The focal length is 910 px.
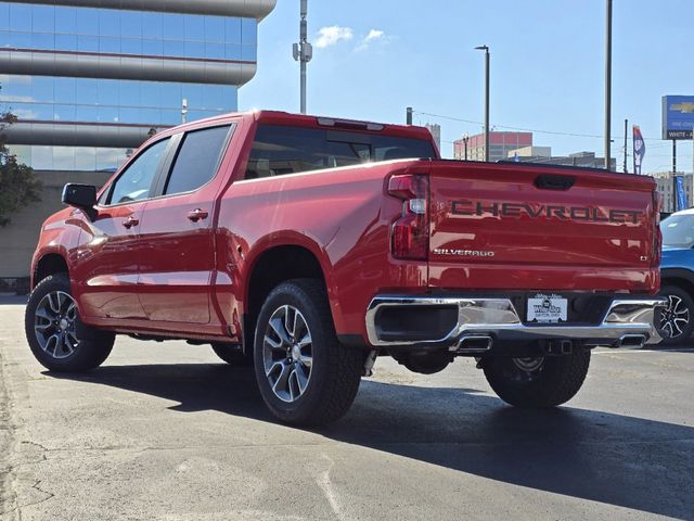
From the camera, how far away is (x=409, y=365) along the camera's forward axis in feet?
19.4

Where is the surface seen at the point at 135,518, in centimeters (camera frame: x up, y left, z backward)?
(-109, 90, -386)

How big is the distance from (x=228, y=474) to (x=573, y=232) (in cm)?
241

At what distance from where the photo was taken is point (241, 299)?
6.05 meters

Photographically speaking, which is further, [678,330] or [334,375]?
[678,330]

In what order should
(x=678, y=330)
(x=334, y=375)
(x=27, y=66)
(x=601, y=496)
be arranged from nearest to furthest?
(x=601, y=496) → (x=334, y=375) → (x=678, y=330) → (x=27, y=66)

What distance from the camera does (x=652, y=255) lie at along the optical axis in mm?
5711

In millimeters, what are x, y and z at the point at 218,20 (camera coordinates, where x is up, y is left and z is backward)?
(16112, 8620, -60969)

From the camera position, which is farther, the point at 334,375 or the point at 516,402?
the point at 516,402

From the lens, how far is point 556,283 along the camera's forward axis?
5258mm

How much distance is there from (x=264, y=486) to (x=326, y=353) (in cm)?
118

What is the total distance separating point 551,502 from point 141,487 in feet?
6.28

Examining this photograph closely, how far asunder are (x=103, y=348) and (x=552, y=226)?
458cm

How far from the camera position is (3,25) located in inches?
2242

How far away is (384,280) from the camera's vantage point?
16.2ft

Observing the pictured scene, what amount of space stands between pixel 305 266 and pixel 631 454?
2303mm

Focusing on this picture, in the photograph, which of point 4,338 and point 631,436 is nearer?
point 631,436

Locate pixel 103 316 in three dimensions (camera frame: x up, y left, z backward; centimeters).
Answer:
(-47, 205, -765)

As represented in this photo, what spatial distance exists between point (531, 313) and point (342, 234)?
1.16 m

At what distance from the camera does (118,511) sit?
3943mm

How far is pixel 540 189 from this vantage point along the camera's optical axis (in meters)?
5.23

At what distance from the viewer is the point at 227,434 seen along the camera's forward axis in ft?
18.0

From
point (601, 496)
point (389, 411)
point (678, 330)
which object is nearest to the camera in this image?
point (601, 496)
